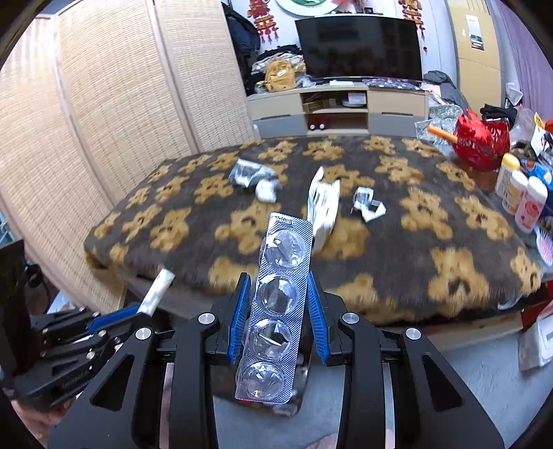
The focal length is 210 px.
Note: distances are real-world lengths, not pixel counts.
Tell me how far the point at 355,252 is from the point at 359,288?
0.055 metres

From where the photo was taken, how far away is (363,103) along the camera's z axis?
1.311 metres

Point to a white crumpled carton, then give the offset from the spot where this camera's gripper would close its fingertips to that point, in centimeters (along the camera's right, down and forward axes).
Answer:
(323, 207), offset (6.9, -6.6, 18.4)

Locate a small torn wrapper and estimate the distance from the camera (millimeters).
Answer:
(368,206), 316 millimeters

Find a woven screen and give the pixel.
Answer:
[103, 131]

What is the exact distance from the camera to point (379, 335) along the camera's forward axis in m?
0.071

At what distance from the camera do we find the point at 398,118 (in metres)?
1.253

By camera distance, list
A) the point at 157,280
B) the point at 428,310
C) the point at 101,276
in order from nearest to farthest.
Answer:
the point at 157,280 < the point at 428,310 < the point at 101,276

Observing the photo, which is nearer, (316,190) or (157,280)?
(157,280)

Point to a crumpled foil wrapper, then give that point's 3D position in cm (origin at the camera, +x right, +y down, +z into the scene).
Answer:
[250,174], at (-5.3, -10.8, 42.9)

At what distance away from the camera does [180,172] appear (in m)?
0.660

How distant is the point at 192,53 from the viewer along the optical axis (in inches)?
27.61

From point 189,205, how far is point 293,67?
5.325 ft

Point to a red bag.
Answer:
[480, 141]

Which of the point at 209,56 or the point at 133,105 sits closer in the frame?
the point at 133,105

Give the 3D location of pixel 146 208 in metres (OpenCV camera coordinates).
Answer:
(-0.363, -0.053, 0.517)

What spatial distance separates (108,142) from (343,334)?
1014mm

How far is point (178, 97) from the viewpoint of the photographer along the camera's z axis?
2.435 feet

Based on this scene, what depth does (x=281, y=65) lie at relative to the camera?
1.356 metres

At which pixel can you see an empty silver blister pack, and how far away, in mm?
[276, 311], 104 mm

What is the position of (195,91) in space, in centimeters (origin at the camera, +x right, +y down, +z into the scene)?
(-38.2, -64.4, 81.0)

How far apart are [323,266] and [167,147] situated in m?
0.888

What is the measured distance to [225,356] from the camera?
6.3cm
